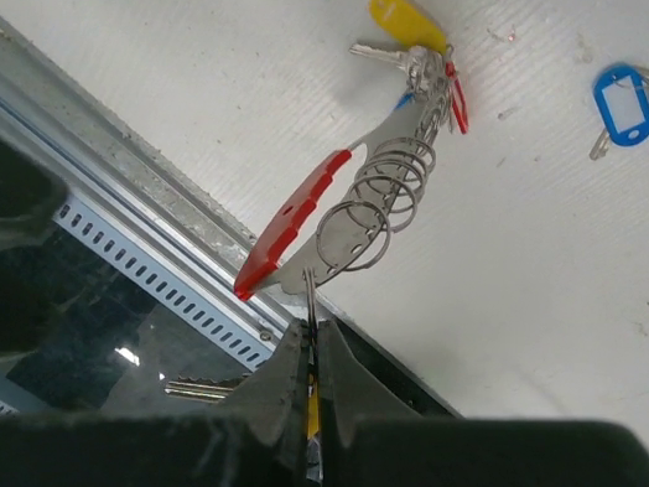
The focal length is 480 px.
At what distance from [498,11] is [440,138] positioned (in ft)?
0.24

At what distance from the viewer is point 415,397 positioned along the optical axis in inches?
16.94

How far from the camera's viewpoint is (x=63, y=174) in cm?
37.1

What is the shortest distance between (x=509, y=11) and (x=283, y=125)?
144 millimetres

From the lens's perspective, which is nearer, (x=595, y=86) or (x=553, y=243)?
(x=595, y=86)

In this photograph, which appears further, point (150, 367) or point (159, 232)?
point (150, 367)

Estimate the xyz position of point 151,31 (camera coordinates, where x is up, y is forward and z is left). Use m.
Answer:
(0.129, 0.296, 0.105)

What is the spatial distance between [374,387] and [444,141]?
0.784 ft

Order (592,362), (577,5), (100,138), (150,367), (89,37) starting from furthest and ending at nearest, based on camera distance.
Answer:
(150,367)
(592,362)
(100,138)
(89,37)
(577,5)

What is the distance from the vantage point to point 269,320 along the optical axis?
419mm

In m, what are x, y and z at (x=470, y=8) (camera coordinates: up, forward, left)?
(0.124, 0.259, -0.076)

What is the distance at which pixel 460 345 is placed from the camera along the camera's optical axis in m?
0.39

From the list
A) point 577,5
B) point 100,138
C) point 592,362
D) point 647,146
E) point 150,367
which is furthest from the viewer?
point 150,367

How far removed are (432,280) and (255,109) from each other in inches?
6.91

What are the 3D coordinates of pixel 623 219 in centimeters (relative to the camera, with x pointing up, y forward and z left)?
(1.5, 30.7, -19.0)

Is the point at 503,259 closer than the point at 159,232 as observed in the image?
Yes

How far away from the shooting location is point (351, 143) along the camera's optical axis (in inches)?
12.29

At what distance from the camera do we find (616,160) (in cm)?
28.7

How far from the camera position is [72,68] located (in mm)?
319

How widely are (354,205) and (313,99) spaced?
0.539 feet

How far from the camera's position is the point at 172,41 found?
29.7cm

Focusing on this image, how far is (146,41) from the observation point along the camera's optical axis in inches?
11.82

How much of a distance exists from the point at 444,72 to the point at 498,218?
10.6 cm
